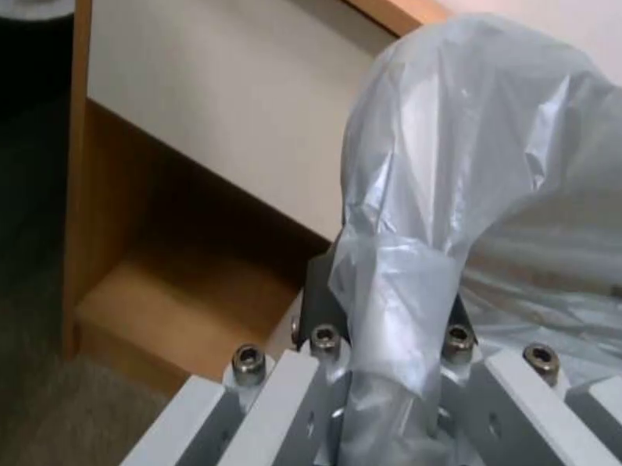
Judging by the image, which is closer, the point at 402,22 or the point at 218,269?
the point at 402,22

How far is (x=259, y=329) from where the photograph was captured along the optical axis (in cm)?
55.3

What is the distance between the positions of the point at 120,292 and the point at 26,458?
163 millimetres

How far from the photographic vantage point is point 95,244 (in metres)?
0.466

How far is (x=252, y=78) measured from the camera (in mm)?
304

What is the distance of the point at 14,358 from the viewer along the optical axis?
0.485m

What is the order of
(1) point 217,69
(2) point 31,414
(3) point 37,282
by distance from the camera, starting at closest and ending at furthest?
1. (1) point 217,69
2. (2) point 31,414
3. (3) point 37,282

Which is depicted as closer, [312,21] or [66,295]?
[312,21]

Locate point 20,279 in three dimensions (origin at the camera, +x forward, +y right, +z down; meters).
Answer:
(0.542, -0.395, 0.048)

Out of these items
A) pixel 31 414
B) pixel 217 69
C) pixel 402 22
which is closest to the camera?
pixel 402 22

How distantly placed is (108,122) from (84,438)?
282mm

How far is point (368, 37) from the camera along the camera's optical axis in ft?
0.896

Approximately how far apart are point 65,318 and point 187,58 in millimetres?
326

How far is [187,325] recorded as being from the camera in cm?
51.6

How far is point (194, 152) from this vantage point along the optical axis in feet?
1.117

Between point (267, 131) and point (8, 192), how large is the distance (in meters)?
0.386

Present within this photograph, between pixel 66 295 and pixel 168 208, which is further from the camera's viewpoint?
pixel 168 208

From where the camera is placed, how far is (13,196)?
0.510 metres

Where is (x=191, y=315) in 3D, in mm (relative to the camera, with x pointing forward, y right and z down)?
(527, -162, 84)

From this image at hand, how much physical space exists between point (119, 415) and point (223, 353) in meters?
0.136

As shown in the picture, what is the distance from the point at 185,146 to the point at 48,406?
321 millimetres

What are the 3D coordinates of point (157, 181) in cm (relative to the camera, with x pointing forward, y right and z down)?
(56.0, -21.8, -5.5)

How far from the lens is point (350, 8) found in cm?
26.7
